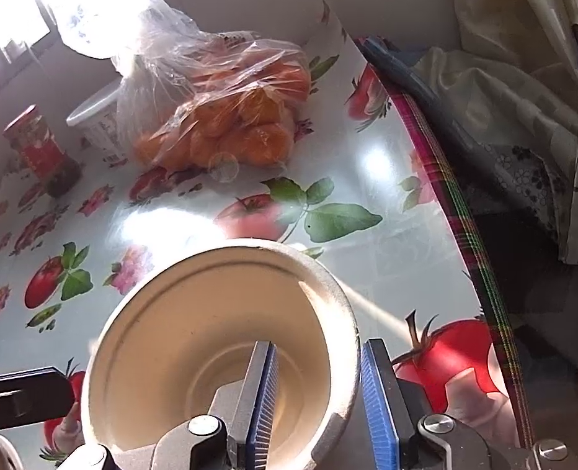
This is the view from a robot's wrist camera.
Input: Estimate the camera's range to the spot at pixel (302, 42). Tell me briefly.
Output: From where the picture was taken, the spot at pixel (302, 42) is about 0.508 m away.
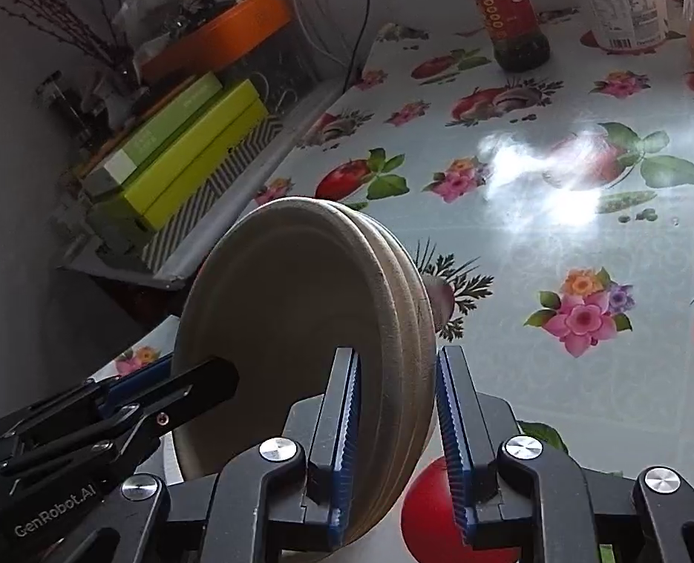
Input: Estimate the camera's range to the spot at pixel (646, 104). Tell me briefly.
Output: From where the picture was taken, the spot at pixel (646, 104) is about 0.299 m away.
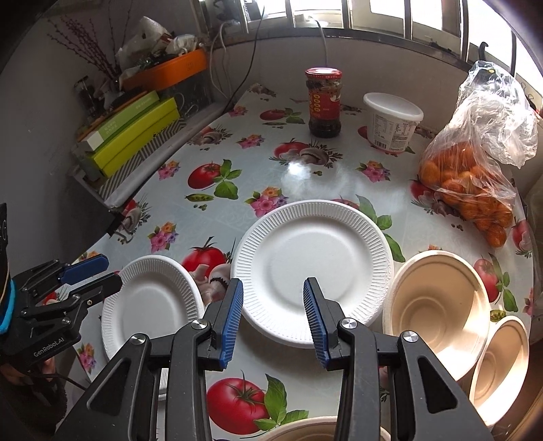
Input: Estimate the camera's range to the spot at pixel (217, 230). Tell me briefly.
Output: From where the picture was taken, the spot at pixel (217, 230) is about 0.282 m away.
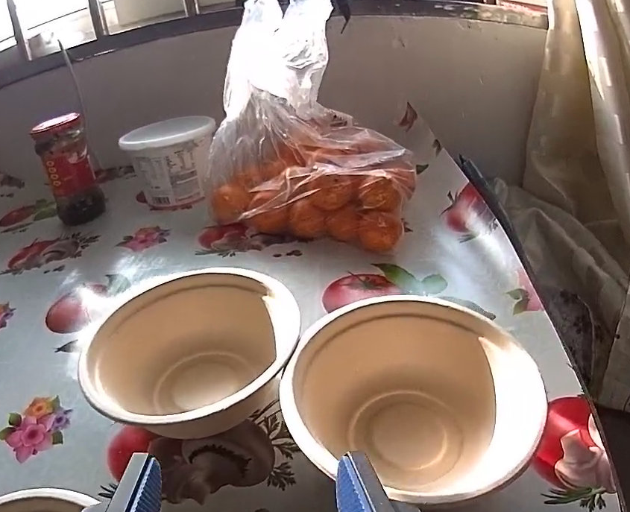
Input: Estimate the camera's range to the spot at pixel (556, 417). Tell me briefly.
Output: From where the picture was taken, the spot at pixel (556, 417) is about 0.244 m away.
